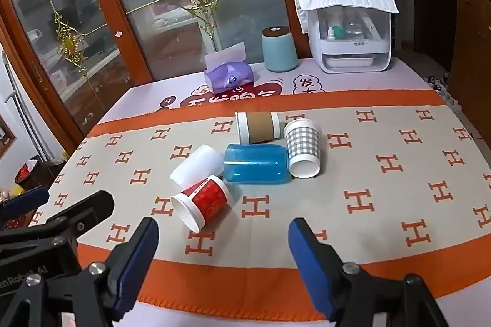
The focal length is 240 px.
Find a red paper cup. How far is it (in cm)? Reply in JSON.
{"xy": [203, 202], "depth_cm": 34.7}
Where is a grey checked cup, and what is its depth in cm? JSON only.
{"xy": [303, 146], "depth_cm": 37.0}
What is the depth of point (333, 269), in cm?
7.5
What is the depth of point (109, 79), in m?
1.156
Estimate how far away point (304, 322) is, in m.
0.230
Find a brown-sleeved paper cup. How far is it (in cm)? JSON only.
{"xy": [257, 126], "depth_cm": 45.3}
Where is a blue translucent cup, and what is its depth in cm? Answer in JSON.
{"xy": [255, 162], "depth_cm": 38.5}
